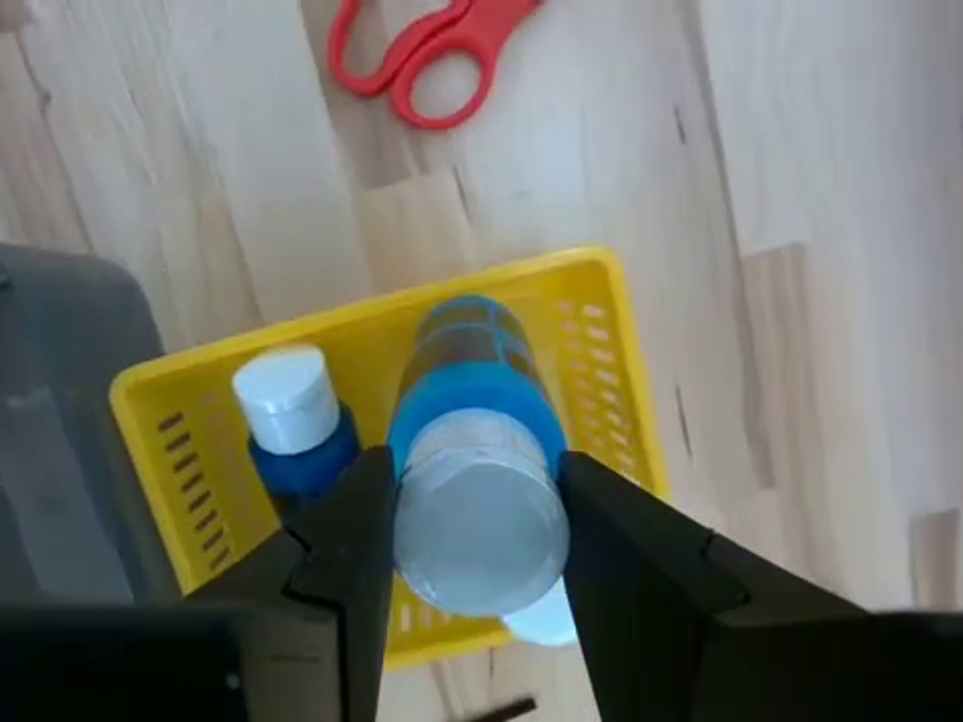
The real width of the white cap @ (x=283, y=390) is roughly 0.025 m.
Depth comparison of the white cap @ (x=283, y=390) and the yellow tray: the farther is the yellow tray.
